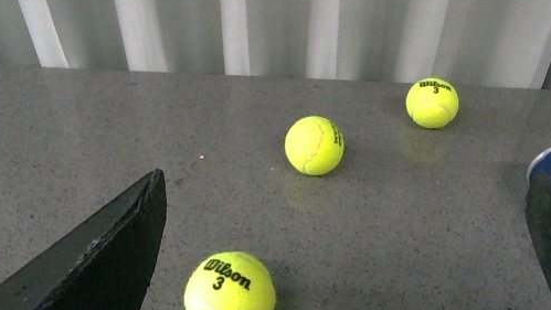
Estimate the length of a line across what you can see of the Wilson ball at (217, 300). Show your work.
Physical size: about 6.7 cm
Edge pixels: (183, 300), (276, 300)
Size in pixels = 276 - 183 = 93 px
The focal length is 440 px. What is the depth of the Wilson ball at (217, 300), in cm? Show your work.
Distance = focal length * physical size / size in pixels = 440 * 6.7 / 93 = 31.7 cm
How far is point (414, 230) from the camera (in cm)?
44.6
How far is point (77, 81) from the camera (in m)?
0.66
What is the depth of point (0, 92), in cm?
62.1
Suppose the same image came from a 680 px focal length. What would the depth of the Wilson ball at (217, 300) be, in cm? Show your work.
Distance = focal length * physical size / size in pixels = 680 * 6.7 / 93 = 49.0 cm
